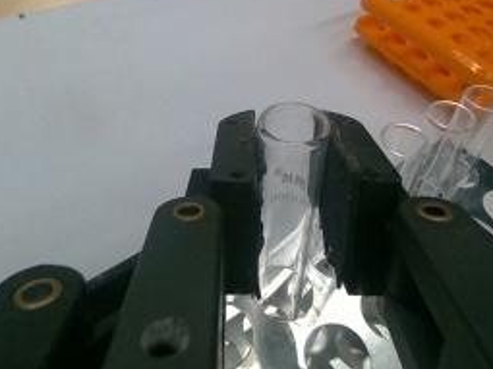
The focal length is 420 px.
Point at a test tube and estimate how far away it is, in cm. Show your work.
Position in the image: (292, 126)
Edge pixels: (293, 103), (293, 319)
Size in the image = 319 − 103 = 216 px
True size ≈ 5.3 cm
Distance = focal length × true size / size in the image = 420 × 5.3 / 216 = 10.3 cm
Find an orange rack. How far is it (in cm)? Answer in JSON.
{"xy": [484, 20], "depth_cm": 31.5}
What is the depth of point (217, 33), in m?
0.35
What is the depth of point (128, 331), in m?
0.05
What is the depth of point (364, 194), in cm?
7.9
